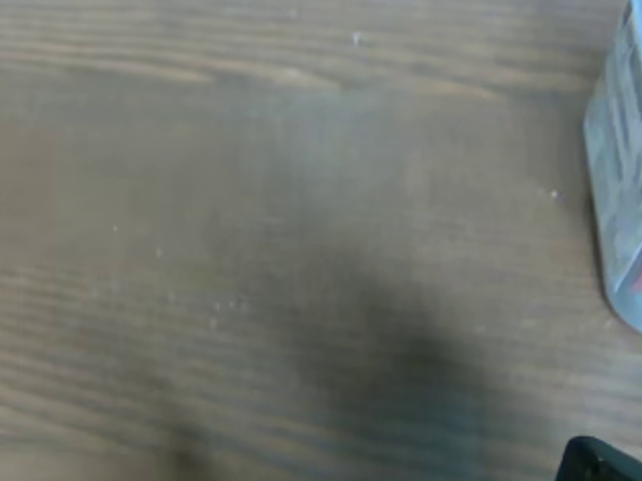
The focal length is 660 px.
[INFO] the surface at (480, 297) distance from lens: 9.7 inches
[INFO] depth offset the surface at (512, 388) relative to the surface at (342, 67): -3.7 inches
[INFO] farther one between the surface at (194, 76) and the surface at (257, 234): The surface at (194, 76)
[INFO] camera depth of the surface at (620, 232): 9.1 inches
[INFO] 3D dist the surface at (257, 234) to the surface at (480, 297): 3.4 inches
